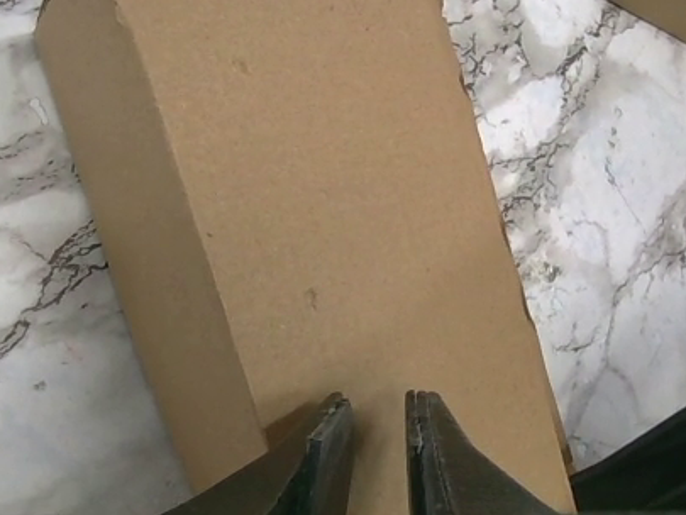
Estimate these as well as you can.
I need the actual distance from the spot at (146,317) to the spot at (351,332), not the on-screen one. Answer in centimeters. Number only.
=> 5.3
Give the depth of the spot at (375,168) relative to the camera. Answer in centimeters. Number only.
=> 16.5
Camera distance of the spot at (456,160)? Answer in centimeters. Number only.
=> 18.1
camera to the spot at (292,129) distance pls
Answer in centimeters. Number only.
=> 15.3
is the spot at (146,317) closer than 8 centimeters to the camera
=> no
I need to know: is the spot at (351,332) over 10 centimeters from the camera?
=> yes
